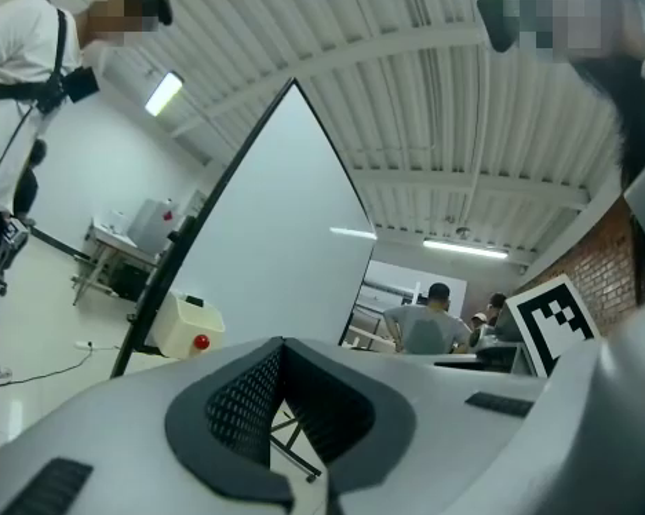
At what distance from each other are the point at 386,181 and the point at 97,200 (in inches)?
169.11

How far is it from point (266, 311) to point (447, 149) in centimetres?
237.4

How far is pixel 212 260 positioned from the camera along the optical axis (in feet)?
1.543

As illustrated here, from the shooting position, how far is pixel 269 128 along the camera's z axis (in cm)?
52.1

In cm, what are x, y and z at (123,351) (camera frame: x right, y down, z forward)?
(-41.1, 21.9, 30.8)

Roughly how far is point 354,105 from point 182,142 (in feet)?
10.647

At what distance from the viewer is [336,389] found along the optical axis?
74 mm

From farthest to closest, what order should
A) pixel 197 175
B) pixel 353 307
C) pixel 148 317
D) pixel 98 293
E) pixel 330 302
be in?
pixel 197 175 → pixel 98 293 → pixel 353 307 → pixel 330 302 → pixel 148 317

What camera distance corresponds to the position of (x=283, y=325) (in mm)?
784

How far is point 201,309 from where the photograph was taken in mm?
415

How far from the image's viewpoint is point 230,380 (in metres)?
0.065

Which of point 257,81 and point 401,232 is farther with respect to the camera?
point 401,232

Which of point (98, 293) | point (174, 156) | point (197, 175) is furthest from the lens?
point (197, 175)

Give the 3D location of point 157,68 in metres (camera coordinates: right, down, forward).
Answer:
(-2.028, -2.428, 1.494)

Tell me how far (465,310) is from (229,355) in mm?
4381

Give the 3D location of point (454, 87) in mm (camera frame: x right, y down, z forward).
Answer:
(1157, -1352, 1291)

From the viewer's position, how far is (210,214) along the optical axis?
1.429ft

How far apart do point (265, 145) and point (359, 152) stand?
7.575 ft

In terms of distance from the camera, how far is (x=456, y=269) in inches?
145.72

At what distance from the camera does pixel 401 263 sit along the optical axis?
4057 millimetres

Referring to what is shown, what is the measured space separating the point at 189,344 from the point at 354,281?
1098 mm

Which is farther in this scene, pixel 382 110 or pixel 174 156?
pixel 174 156

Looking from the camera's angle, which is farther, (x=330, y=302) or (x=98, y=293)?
(x=98, y=293)
